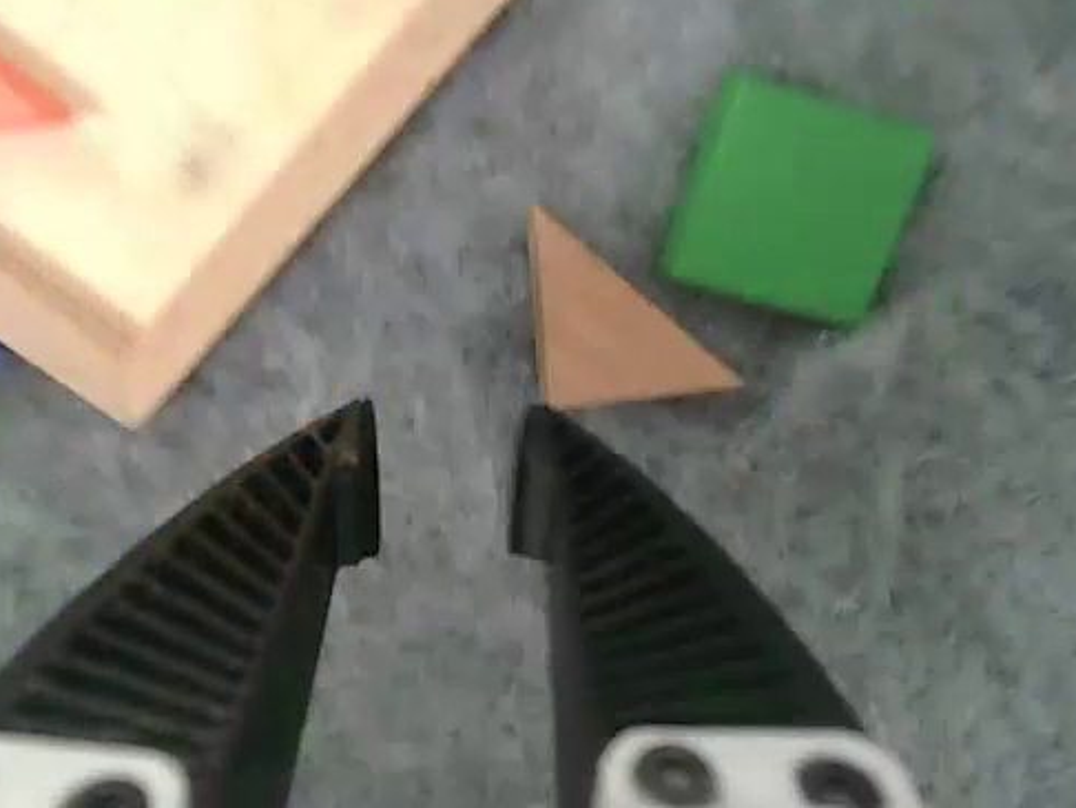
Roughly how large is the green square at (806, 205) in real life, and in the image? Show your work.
Real span ≈ 3.7 cm
Opposite edges: (691, 168), (900, 236)
Span in the image = √((900 − 691)² + (236 − 168)²) = 220 px
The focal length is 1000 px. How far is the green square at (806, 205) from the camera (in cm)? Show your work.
Depth = focal length × real span / span in the image = 1000 × 3.7 / 220 = 16.8 cm
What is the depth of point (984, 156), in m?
0.174
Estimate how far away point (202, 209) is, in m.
0.164
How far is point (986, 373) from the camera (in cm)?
18.3
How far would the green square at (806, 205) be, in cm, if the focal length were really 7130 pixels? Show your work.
Depth = focal length × real span / span in the image = 7130 × 3.7 / 220 = 119.9 cm
